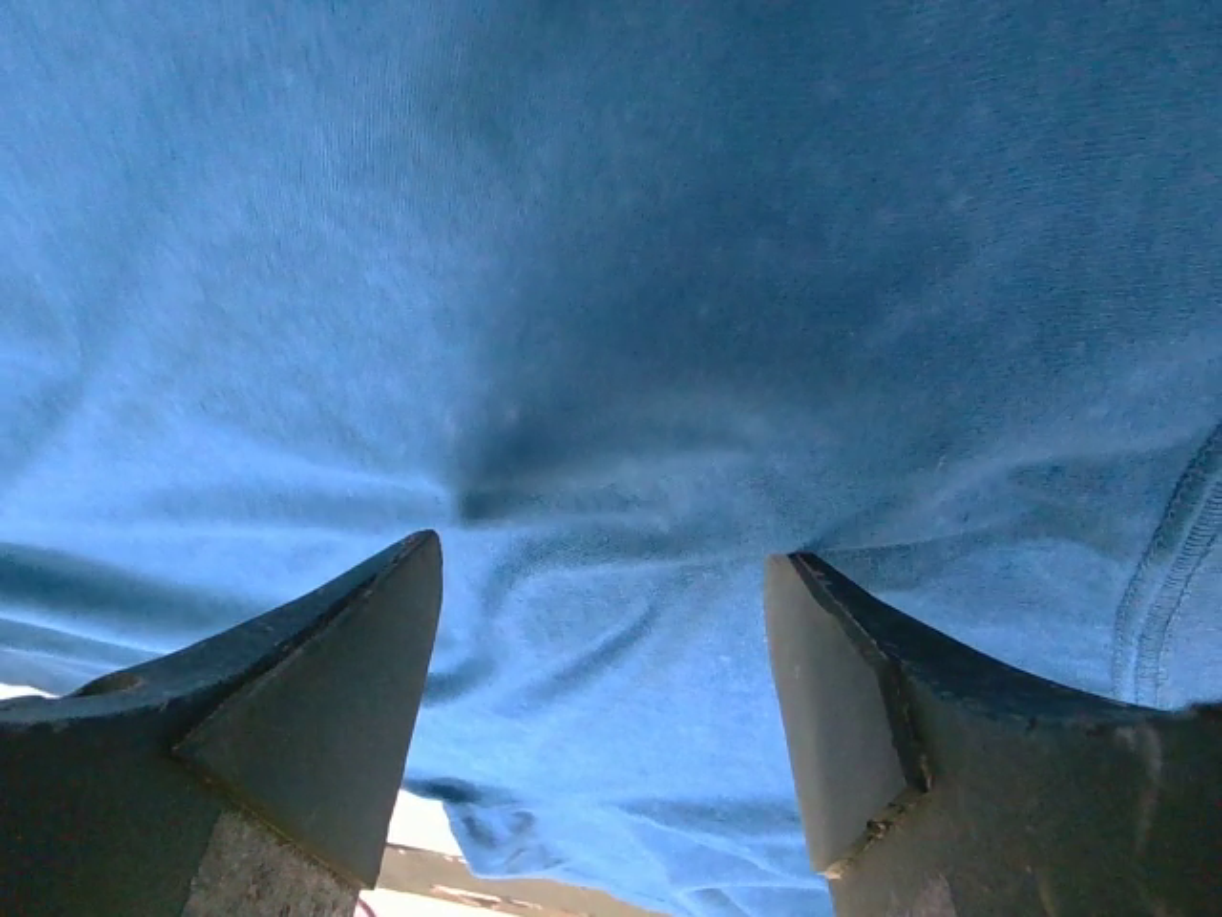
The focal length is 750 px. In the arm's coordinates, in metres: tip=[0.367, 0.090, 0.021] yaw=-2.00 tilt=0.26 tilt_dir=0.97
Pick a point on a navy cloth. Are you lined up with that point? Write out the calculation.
Navy cloth: pixel (642, 297)
Spot straight below the gripper: (608, 524)
Error right in the image ~ 0.006 m
Error up in the image ~ 0.057 m
Image right, in the arm's axes = (cos(yaw), sin(yaw)) = (cos(-2.00), sin(-2.00)) = (-0.416, -0.909)
Image up, in the arm's axes = (-sin(yaw), cos(yaw)) = (0.909, -0.416)
Move = error right * image right + error up * image up = 0.006 * (-0.416, -0.909) + 0.057 * (0.909, -0.416) = (0.049, -0.029) m
Target = tip + move = (0.367, 0.090) + (0.049, -0.029) = (0.416, 0.061) m
Length of the move = sqrt(0.049**2 + (-0.029)**2) = 0.057 m
Lined up (within 0.02 m)? 0.057 >= 0.02, so no
